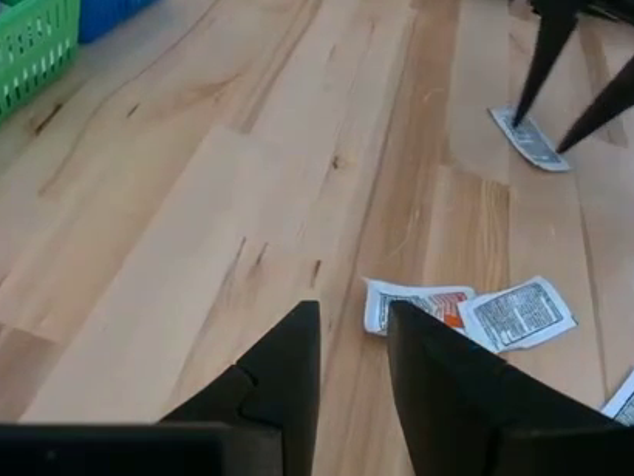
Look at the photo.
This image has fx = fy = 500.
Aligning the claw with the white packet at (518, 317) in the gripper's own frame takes 87 mm right and 60 mm down.
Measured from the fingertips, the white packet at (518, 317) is 154 mm away.
